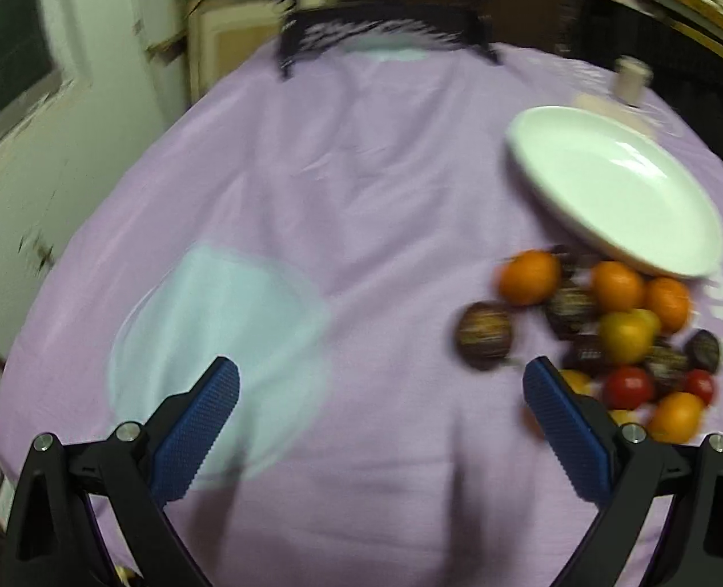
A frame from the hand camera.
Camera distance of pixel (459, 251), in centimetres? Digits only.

23.2

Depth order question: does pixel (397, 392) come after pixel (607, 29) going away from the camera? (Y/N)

N

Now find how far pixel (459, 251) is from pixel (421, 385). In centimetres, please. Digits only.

10.0

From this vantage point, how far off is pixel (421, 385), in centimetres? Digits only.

18.1

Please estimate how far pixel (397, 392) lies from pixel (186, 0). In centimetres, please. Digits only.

164.7

